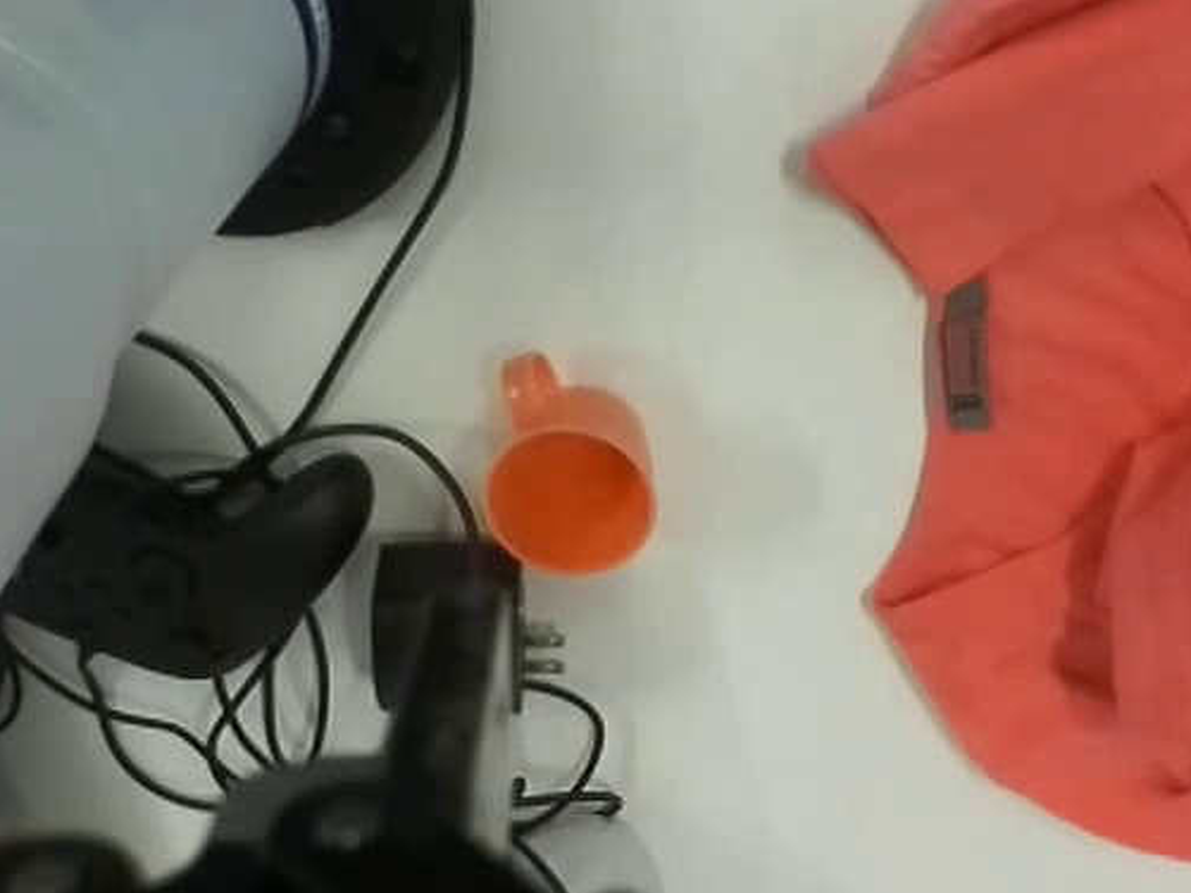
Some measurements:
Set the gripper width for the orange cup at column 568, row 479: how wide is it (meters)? 0.052 meters, roughly.
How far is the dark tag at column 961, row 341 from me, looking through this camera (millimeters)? It's 578 millimeters away.
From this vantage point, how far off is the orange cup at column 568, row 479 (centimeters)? 60.2 centimeters or so.
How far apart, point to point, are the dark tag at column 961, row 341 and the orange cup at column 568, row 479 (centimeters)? Roughly 14.1 centimeters in a straight line.
